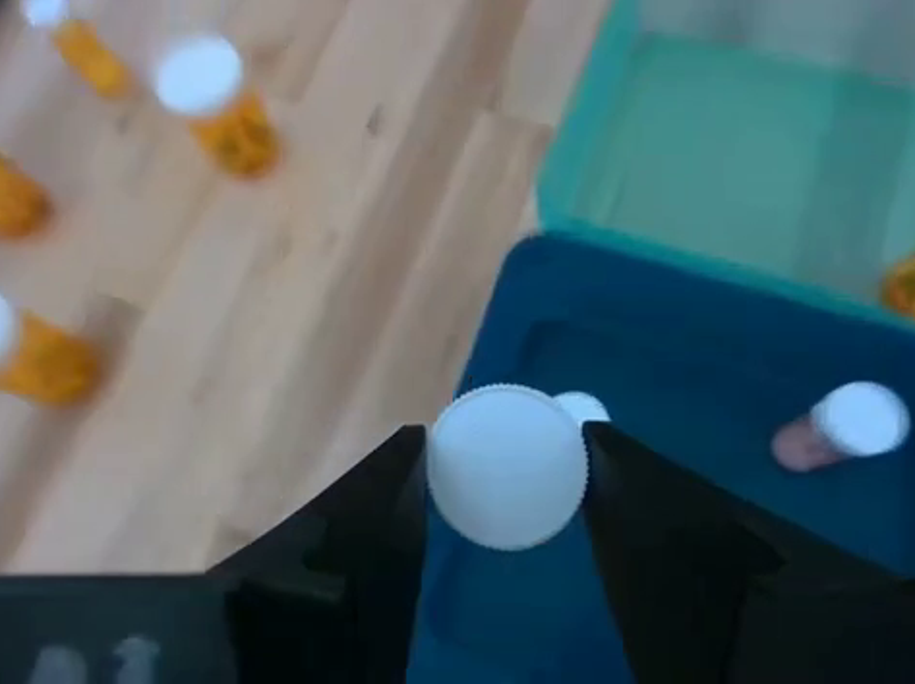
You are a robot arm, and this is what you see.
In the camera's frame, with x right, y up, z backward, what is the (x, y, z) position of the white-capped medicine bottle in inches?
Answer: (0.4, -0.7, -3.7)
